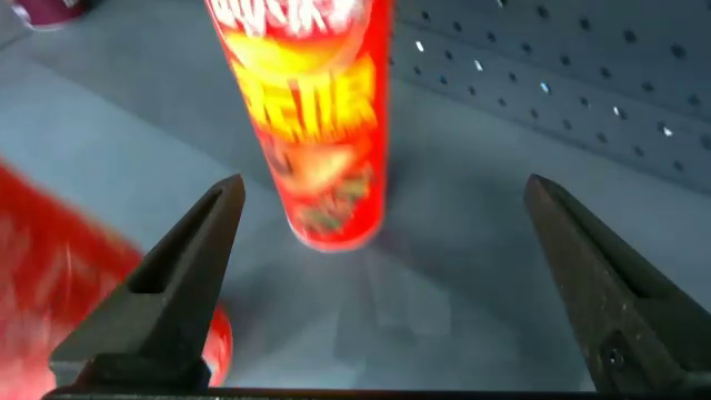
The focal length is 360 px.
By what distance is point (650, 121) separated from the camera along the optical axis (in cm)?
24.2

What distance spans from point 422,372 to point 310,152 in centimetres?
13.1

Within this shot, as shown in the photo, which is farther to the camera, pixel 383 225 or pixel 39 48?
pixel 39 48

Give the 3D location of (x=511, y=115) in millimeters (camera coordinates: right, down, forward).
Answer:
(128, -69, 293)

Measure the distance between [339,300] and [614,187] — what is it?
213 mm

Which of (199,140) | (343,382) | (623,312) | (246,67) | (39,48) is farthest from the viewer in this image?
(39,48)

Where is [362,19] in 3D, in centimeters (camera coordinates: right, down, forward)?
(0.3, -6.0, 12.1)

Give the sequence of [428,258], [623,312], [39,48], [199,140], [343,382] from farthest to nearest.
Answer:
[39,48] → [199,140] → [428,258] → [343,382] → [623,312]

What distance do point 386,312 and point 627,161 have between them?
0.707ft

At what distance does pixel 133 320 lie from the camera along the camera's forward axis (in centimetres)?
7.1

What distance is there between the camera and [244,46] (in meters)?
0.12

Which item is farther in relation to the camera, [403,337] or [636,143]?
[636,143]

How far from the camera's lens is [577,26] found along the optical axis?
0.739 ft

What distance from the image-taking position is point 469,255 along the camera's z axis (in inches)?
9.15

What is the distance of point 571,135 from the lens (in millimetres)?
278

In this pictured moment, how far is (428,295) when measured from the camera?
0.718ft

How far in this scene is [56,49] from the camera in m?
0.36

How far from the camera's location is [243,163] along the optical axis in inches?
10.95

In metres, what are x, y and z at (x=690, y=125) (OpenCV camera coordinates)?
(0.215, -0.048, 0.231)

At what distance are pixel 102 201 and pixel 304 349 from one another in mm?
184

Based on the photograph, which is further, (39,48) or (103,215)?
(39,48)

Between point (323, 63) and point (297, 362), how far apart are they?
0.510 ft

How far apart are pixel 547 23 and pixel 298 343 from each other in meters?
0.25
